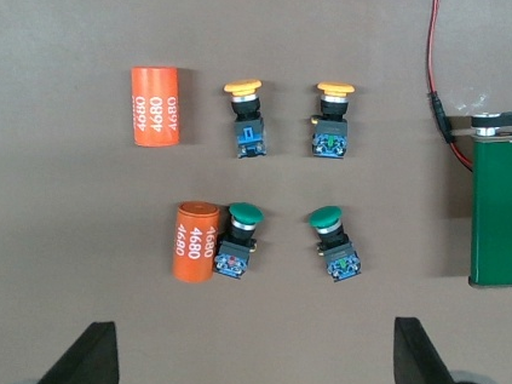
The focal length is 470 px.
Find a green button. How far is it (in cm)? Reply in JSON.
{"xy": [326, 217], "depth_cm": 51.4}
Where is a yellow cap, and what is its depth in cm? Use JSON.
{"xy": [242, 87], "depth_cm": 47.7}
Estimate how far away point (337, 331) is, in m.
0.566
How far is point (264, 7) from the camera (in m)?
0.499
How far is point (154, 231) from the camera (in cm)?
54.6
